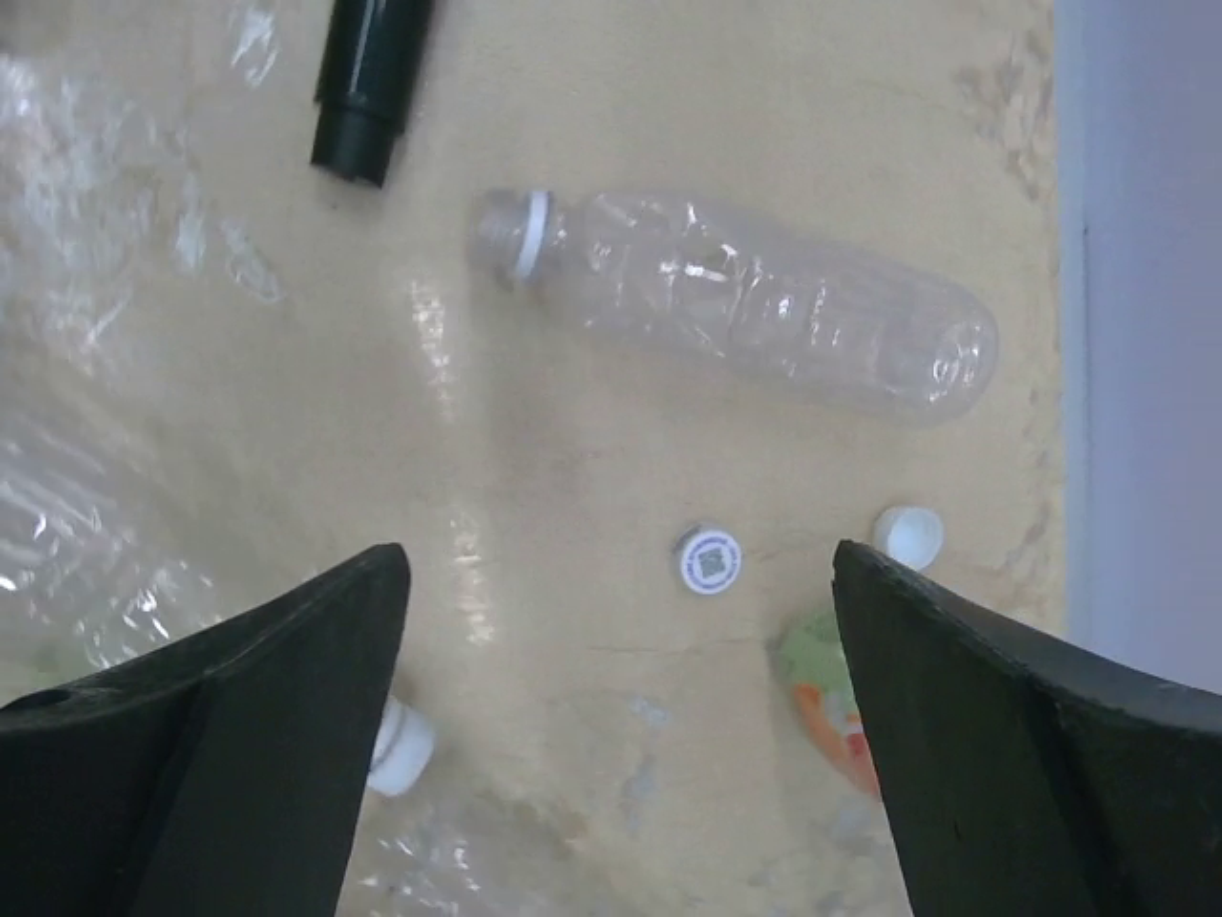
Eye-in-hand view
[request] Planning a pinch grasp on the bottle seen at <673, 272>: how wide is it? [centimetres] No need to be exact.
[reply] Side to side, the width of the bottle seen at <673, 272> is about 6 cm.
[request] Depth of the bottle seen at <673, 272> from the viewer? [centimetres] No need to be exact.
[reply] The bottle seen at <673, 272> sits 32 cm from the camera.
